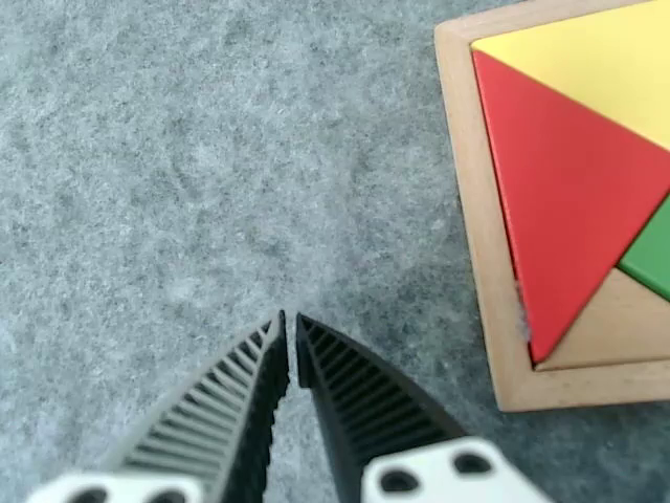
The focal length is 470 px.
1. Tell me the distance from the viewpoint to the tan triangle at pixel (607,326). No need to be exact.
12 centimeters.
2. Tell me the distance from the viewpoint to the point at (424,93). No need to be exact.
15 centimeters.
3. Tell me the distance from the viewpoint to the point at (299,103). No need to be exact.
16 centimeters.
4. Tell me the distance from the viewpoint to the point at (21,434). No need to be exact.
16 centimeters.
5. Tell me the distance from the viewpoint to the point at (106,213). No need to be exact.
17 centimeters.
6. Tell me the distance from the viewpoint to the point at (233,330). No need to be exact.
15 centimeters.
